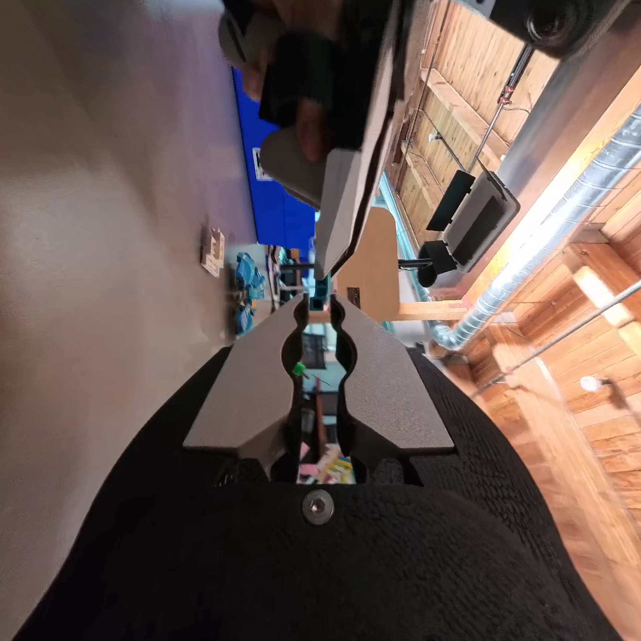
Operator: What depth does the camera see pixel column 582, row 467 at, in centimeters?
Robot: 246.1cm
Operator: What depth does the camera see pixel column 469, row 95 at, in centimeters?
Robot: 415.7cm
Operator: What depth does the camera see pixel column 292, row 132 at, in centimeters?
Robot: 13.6cm
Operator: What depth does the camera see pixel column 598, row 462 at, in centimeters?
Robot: 247.6cm
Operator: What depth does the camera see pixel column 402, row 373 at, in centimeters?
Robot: 8.5cm
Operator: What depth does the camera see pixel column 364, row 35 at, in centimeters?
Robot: 10.0cm
